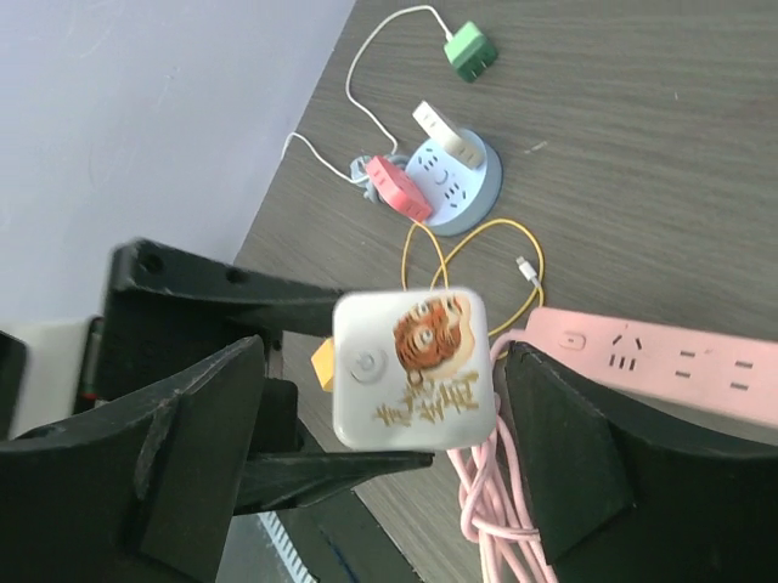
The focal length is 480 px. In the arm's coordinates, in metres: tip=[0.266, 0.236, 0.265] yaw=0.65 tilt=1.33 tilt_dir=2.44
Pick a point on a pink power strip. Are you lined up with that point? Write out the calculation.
Pink power strip: at (720, 377)
Going straight down, the gripper lands at: (425, 360)
Gap right in the image ≈ 0.060 m
Gap up in the image ≈ 0.016 m (measured in the arm's xy plane; from this camera angle, the point appears below the landing spot)
Image right, in the arm's axes = (cos(yaw), sin(yaw)) = (cos(0.65), sin(0.65)) = (0.796, 0.605)
Image up, in the arm's axes = (-sin(yaw), cos(yaw)) = (-0.605, 0.796)
Move = gap right × image right + gap up × image up = 0.060 × (0.796, 0.605) + 0.016 × (-0.605, 0.796) = (0.038, 0.049) m
Goal = tip + move = (0.266, 0.236) + (0.038, 0.049) = (0.304, 0.285) m
Distance to move = √(0.038² + 0.049²) = 0.062 m
Lined up (within 0.02 m)? 0.062 ≥ 0.02, so no
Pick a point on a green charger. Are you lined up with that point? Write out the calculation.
Green charger: at (471, 54)
Going straight down, the gripper lands at: (425, 360)
Gap right in the image ≈ -0.078 m (measured in the arm's xy plane; from this camera angle, the point appears right of the landing spot)
Gap up in the image ≈ 0.356 m
Image right, in the arm's axes = (cos(yaw), sin(yaw)) = (cos(0.65), sin(0.65)) = (0.796, 0.605)
Image up, in the arm's axes = (-sin(yaw), cos(yaw)) = (-0.605, 0.796)
Move = gap right × image right + gap up × image up = -0.078 × (0.796, 0.605) + 0.356 × (-0.605, 0.796) = (-0.277, 0.236) m
Goal = tip + move = (0.266, 0.236) + (-0.277, 0.236) = (-0.011, 0.472) m
Distance to move = √((-0.277)² + 0.236²) = 0.364 m
Lined up (within 0.02 m)? 0.364 ≥ 0.02, so no
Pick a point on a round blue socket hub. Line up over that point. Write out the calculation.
Round blue socket hub: at (460, 193)
Going straight down, the gripper lands at: (425, 360)
Gap right in the image ≈ -0.103 m (measured in the arm's xy plane; from this camera angle, the point appears right of the landing spot)
Gap up in the image ≈ 0.205 m
Image right, in the arm's axes = (cos(yaw), sin(yaw)) = (cos(0.65), sin(0.65)) = (0.796, 0.605)
Image up, in the arm's axes = (-sin(yaw), cos(yaw)) = (-0.605, 0.796)
Move = gap right × image right + gap up × image up = -0.103 × (0.796, 0.605) + 0.205 × (-0.605, 0.796) = (-0.206, 0.101) m
Goal = tip + move = (0.266, 0.236) + (-0.206, 0.101) = (0.060, 0.337) m
Distance to move = √((-0.206)² + 0.101²) = 0.229 m
Lined up before moving (within 0.02 m)? 0.229 ≥ 0.02, so no
